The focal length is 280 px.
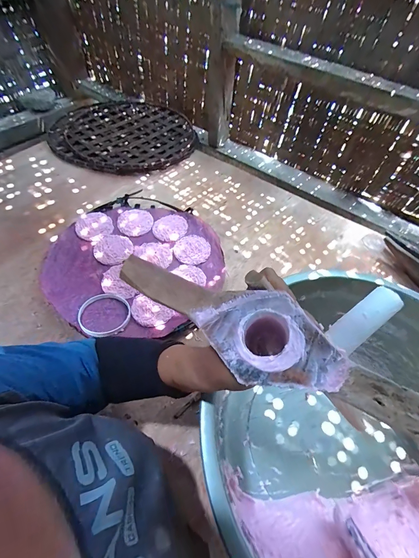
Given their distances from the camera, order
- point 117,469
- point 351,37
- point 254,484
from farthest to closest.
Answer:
point 351,37
point 254,484
point 117,469

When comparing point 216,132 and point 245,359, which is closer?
point 245,359

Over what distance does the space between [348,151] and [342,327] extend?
0.65 m

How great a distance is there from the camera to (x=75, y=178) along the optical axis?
0.71 metres

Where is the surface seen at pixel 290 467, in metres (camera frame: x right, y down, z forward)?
(0.123, 0.285, 0.418)

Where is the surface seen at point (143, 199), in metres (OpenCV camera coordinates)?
(-0.160, -0.194, 0.671)

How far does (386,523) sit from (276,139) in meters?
0.89

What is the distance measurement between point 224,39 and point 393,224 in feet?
2.09

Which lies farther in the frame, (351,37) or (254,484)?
(351,37)

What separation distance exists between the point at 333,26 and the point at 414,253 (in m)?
0.55

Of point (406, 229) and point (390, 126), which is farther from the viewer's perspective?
point (406, 229)

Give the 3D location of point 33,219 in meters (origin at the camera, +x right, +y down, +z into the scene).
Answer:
(-0.392, -0.132, 0.616)

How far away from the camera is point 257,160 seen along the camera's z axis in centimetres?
87.8

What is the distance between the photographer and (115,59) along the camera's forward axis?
2.901ft

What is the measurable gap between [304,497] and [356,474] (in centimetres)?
9.9

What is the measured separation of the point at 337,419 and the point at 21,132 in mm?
1166

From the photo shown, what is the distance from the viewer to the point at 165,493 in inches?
11.31

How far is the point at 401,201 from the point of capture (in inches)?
29.58

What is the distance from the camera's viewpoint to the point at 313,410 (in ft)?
1.54

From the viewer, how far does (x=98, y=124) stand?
83.2 centimetres

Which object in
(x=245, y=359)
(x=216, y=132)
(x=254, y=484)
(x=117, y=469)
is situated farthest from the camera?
(x=216, y=132)

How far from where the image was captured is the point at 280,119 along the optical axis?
80.5cm

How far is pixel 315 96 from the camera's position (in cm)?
73.1
